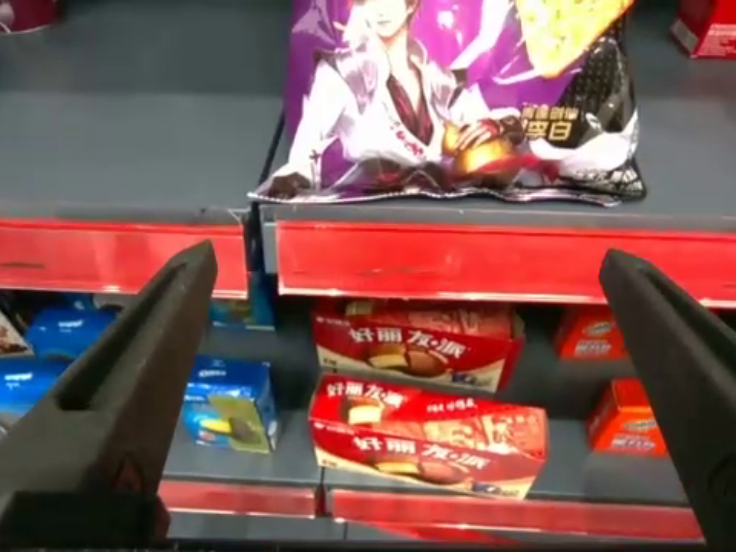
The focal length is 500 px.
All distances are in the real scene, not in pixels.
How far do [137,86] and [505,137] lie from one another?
0.258m

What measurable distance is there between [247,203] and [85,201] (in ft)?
0.273

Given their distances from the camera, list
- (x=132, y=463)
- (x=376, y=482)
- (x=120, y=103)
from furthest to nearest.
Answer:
(x=376, y=482)
(x=120, y=103)
(x=132, y=463)

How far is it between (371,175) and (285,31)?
0.231 m

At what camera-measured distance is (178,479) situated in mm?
553

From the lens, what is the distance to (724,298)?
25.2cm

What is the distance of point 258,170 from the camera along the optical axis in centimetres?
27.2

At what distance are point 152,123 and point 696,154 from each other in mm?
318

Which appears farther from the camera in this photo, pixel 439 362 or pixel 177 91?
pixel 439 362

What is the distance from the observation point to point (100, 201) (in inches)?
10.10

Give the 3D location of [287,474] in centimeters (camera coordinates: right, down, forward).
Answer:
(-8.8, 21.6, 54.5)

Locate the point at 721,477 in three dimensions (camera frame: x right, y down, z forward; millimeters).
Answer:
(56, 32, 78)

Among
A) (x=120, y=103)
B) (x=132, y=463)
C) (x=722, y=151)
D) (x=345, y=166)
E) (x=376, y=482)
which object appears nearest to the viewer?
(x=132, y=463)

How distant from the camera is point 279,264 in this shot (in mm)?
251

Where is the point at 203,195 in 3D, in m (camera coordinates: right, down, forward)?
(-0.084, -0.041, 0.258)

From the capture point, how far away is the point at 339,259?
9.81 inches

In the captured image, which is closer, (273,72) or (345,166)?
(345,166)

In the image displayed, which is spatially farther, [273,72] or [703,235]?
[273,72]

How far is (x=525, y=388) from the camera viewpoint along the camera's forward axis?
0.604 meters

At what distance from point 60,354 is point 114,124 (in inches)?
12.67

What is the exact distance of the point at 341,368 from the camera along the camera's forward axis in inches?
24.31

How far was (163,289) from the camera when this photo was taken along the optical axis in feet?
0.334

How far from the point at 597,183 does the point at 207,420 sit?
44.4 cm
